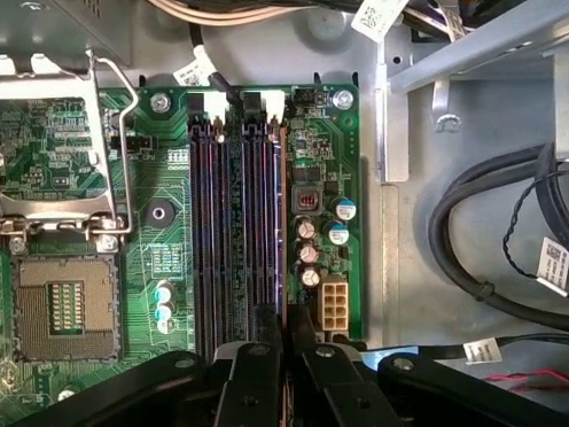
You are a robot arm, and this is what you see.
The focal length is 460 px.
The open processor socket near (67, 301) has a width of 4.1 cm.
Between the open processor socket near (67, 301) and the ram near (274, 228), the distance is 8.8 cm.
